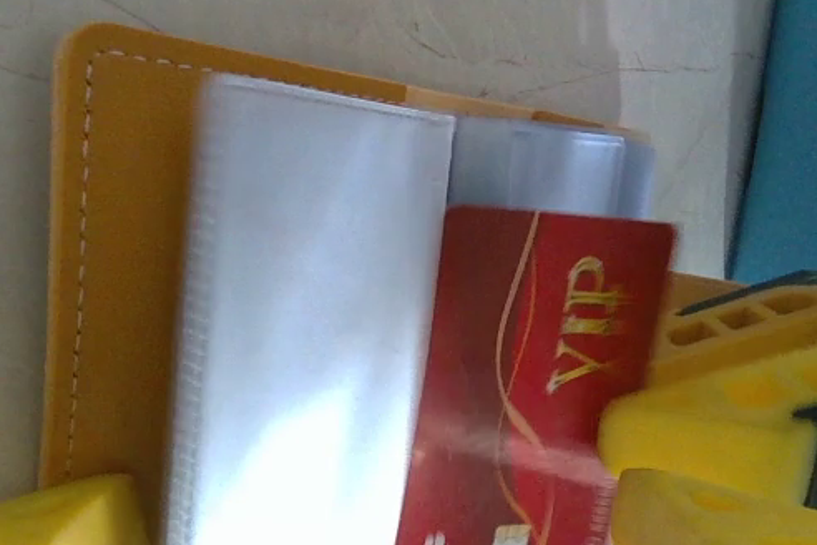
For the red credit card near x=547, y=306, what's the left/right correction for the gripper? Use a full sentence.
Taken left-right from the claw, the red credit card is located 0.035 m to the right.

How far is the red credit card beyond where the jaws currently end, along the gripper axis? Use a full sentence.
Only counting the approach direction, the red credit card is forward of the fingertip plane by 0.046 m.

